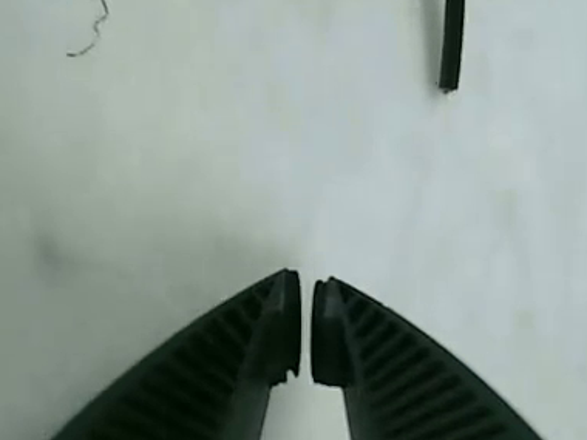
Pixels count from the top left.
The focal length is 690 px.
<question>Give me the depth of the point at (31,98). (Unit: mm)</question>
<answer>159 mm from the camera.</answer>
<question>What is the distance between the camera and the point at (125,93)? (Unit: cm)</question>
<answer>Around 16.2 cm.</answer>
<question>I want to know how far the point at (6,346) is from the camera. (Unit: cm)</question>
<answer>About 15.7 cm.</answer>
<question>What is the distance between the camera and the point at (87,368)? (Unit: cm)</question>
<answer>About 15.9 cm from the camera.</answer>
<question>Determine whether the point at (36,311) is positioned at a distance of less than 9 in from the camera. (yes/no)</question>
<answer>Yes.</answer>
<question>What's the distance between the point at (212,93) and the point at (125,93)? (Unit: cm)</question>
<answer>I get 1.9 cm.</answer>
